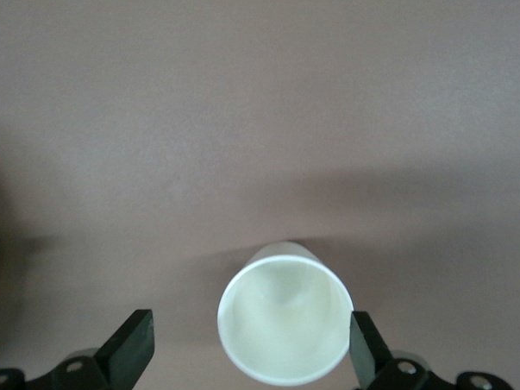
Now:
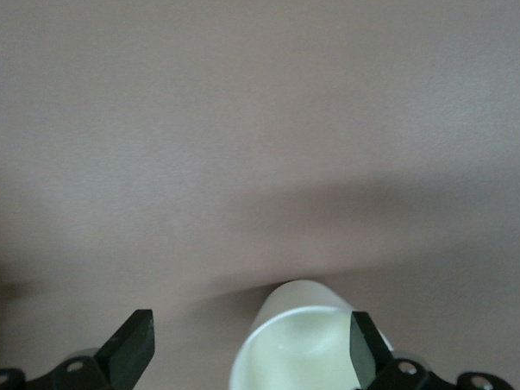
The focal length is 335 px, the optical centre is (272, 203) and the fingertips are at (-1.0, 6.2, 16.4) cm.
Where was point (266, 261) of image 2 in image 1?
[254, 225]
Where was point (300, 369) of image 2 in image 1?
[280, 318]
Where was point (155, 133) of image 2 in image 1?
[159, 109]
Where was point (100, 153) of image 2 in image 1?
[110, 125]
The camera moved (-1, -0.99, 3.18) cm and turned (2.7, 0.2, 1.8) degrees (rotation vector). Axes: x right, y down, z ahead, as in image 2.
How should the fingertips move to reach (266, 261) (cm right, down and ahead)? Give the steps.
In image 1: (254, 225)
Lens distortion: small
Corrected for the turn = (254, 225) rotated by (-2.7, -0.2, -1.8) degrees = (254, 241)
Parallax in y = 241 − 261 = -20 px
Pixels from centre = 241 − 203 = 38 px
Depth = (focal length × move down − pixels from centre × move ahead) ÷ parallax = (335 × (-0.99) − 38 × 3.18) ÷ (-20) = (-331.65 − 120.84) ÷ (-20) = -452.49 ÷ (-20) = 22.6 cm
Right of the camera = (x − centre x) × depth ÷ focal length = (266 − 272) × 22.6 ÷ 335 = -0.4 cm
Down from the camera = (y − centre y) × depth ÷ focal length = (261 − 203) × 22.6 ÷ 335 = 3.9 cm
From the fingertips = (right, down, depth) − fingertips = (-0.4, 3.9, 22.6) − (-1.0, 6.2, 16.4) = (0.6, -2.3, 6.2) cm
Would the fingertips close on that exact spot? no
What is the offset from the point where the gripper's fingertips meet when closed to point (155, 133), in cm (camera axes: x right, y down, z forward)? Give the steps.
In image 1: (159, 109)
Lens distortion: small
Corrected for the turn = (159, 109) rotated by (-2.7, -0.2, -1.8) degrees = (156, 129)
Parallax in y = 129 − 133 = -4 px, too small to triangulate
Depth ≈ 22.8 cm
Right of the camera = (x − centre x) × depth ÷ focal length = (155 − 272) × 22.8 ÷ 335 = -8.0 cm
Down from the camera = (y − centre y) × depth ÷ focal length = (133 − 203) × 22.8 ÷ 335 = -4.8 cm
From the fingertips = (right, down, depth) − fingertips = (-8.0, -4.8, 22.8) − (-1.0, 6.2, 16.4) = (-7.0, -11.0, 6.4) cm
Would the fingertips close on that exact spot? no
